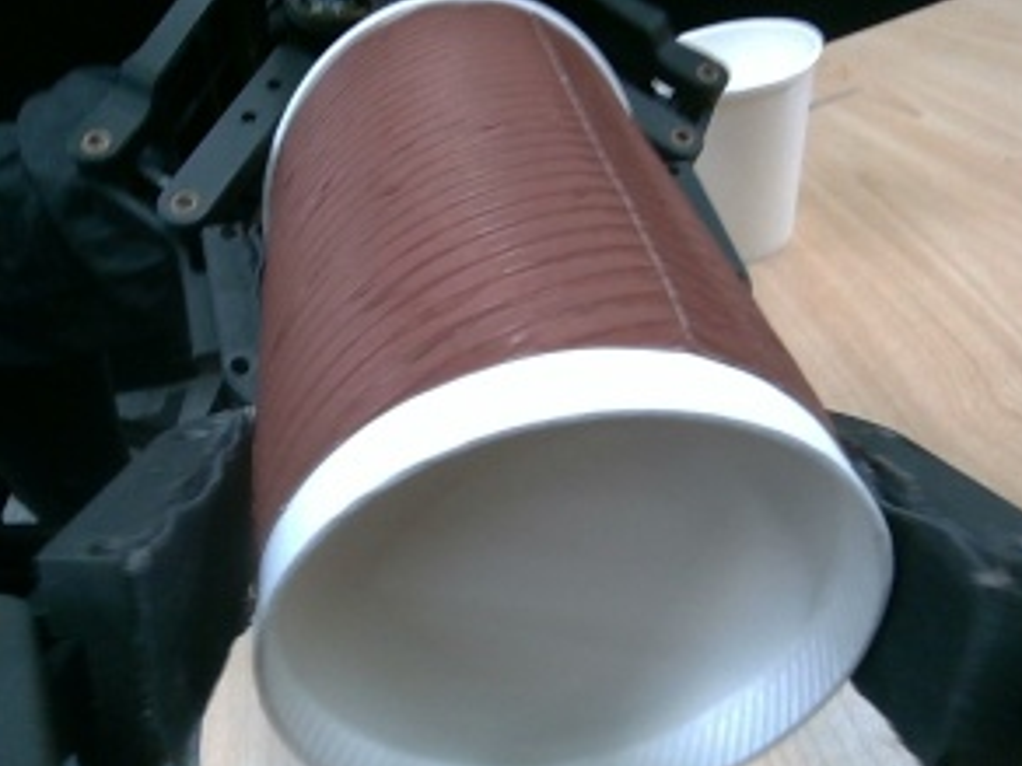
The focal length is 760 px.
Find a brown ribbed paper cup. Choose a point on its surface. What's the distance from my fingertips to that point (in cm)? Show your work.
Where the fingertips would meet: at (516, 460), depth ≈ 11.2 cm
Brown ribbed paper cup: at (575, 582), depth ≈ 7.5 cm
Ahead = object depth - fingertip depth = 7.5 - 11.2 = -3.7 cm
Right of the fingertips ≈ 0.3 cm
Down from the fingertips ≈ 1.0 cm
Distance = √(ahead² + right² + down²) = √((-3.7)² + 0.3² + 1.0²) = 3.8 cm
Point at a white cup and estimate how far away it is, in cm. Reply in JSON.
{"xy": [750, 162], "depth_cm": 32.6}
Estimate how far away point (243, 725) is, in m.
0.263
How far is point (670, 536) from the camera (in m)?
0.073
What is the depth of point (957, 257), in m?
0.325
